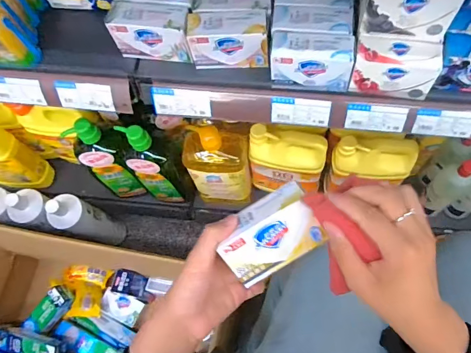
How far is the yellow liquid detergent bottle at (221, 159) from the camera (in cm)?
75.4
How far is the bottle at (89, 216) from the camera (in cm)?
86.2
